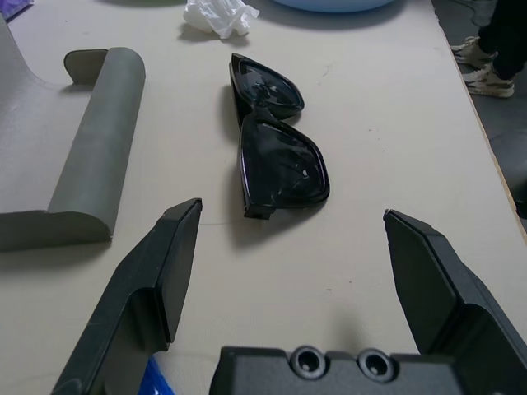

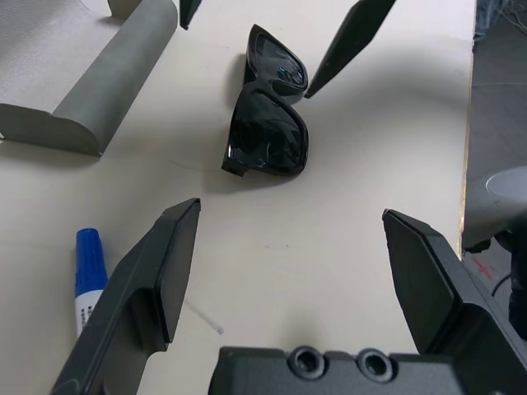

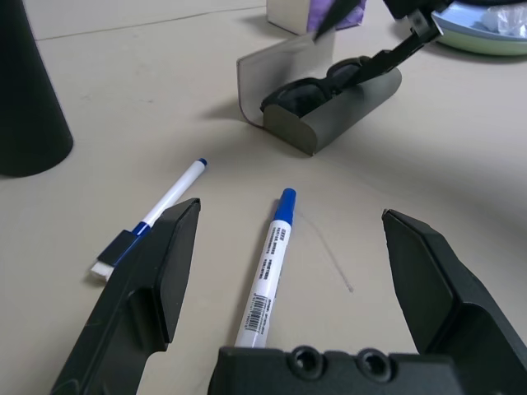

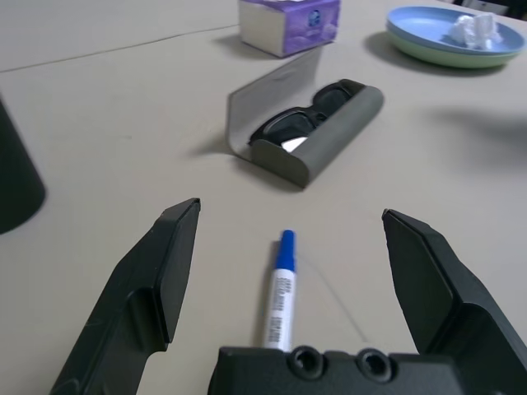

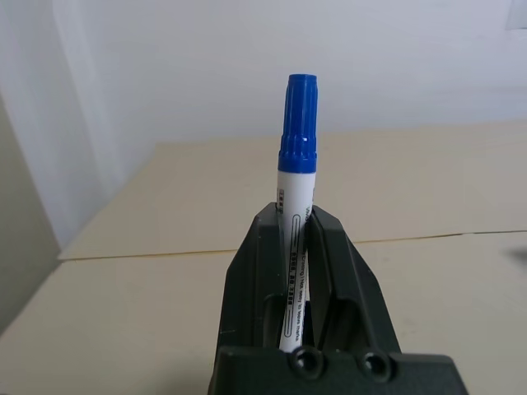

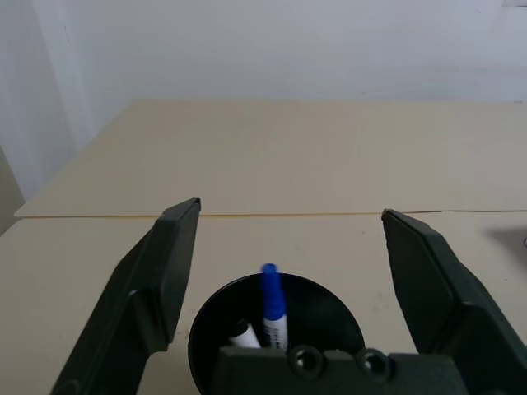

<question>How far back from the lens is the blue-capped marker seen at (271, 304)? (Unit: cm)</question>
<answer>about 18.4 cm</answer>
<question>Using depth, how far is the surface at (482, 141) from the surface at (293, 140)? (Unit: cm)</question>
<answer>about 34.2 cm</answer>
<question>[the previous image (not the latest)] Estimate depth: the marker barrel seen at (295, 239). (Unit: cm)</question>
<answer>about 12.1 cm</answer>
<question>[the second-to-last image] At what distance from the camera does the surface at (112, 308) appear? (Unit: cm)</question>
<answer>about 34.6 cm</answer>
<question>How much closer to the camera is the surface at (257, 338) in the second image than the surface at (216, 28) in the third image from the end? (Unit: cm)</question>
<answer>37.1 cm</answer>
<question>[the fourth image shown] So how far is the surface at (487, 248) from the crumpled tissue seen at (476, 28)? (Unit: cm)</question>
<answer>about 42.3 cm</answer>
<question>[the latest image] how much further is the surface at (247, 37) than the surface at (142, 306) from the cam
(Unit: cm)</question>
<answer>about 63.4 cm</answer>
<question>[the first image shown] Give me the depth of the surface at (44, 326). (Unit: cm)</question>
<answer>about 13.9 cm</answer>
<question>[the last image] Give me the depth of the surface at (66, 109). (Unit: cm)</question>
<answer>about 74.5 cm</answer>
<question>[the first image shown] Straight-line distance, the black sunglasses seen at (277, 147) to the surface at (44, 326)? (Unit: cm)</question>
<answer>about 14.2 cm</answer>
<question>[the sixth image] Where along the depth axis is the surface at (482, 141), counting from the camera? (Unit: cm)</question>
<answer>about 57.9 cm</answer>
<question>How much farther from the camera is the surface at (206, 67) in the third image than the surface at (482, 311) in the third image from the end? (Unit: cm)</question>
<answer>30.5 cm</answer>
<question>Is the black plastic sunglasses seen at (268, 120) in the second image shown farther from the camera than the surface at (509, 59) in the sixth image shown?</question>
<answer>no</answer>
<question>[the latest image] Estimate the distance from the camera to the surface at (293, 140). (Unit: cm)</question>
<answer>about 58.9 cm</answer>
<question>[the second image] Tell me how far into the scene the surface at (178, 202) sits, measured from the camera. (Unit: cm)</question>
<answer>about 18.0 cm</answer>
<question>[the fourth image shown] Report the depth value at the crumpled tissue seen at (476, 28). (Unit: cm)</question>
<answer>about 48.8 cm</answer>
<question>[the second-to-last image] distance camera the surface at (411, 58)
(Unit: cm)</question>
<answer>about 78.6 cm</answer>
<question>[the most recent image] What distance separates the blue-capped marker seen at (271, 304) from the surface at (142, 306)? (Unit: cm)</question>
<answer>about 11.3 cm</answer>
